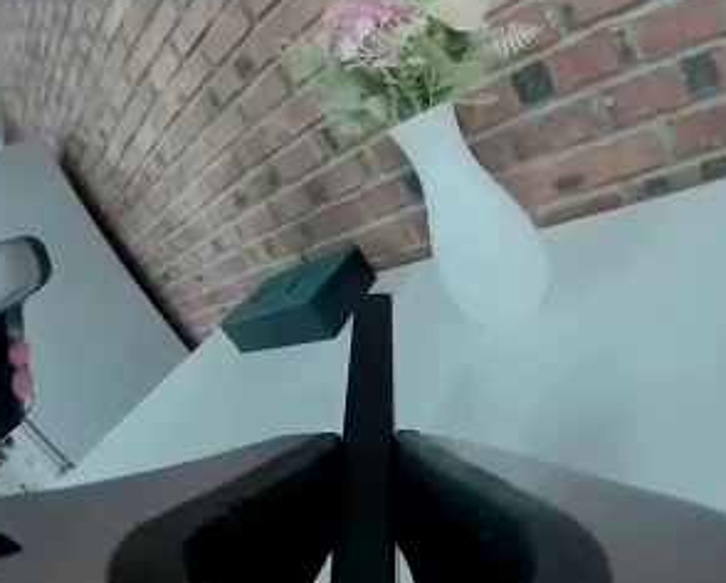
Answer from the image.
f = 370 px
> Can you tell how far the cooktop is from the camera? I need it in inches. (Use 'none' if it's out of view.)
none
